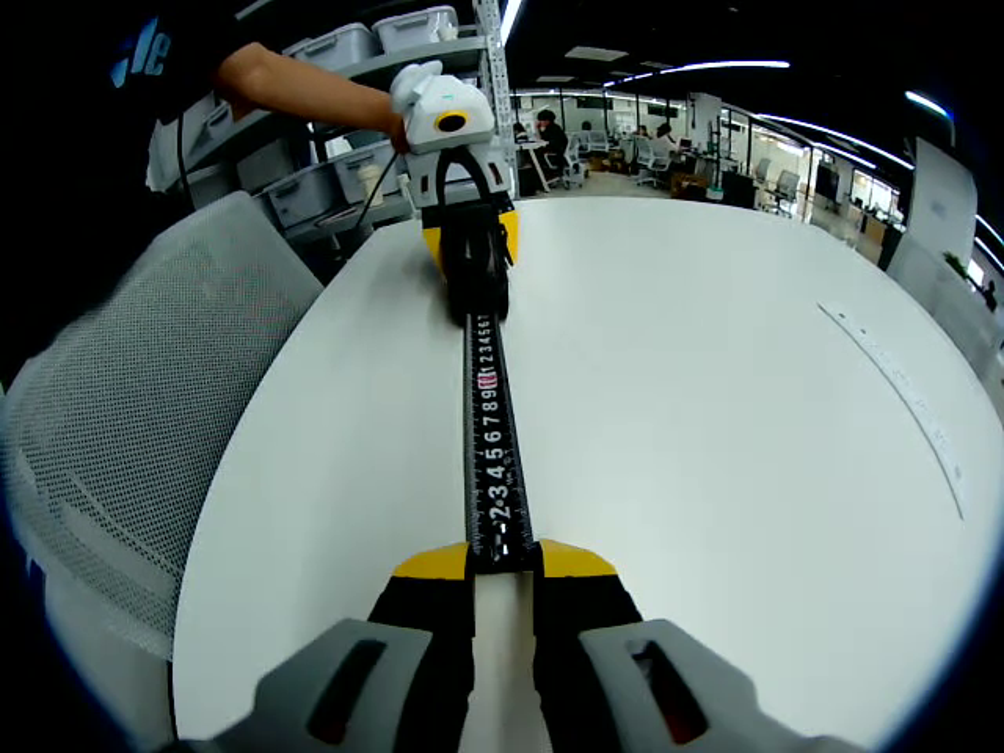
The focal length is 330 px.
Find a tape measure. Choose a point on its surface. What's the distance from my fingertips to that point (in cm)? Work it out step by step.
Where the fingertips would meet: pixel (517, 538), depth ≈ 12.5 cm
Tape measure: pixel (499, 534), depth ≈ 12.3 cm
Forward = object depth - fingertip depth = 12.3 - 12.5 = -0.2 cm
Right of the fingertips ≈ -0.7 cm
Down from the fingertips ≈ -0.3 cm
Distance = √(forward² + right² + down²) = √((-0.2)² + (-0.7)² + (-0.3)²) = 0.8 cm
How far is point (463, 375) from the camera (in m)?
0.204
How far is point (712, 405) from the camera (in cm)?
16.7
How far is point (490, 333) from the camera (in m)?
0.221
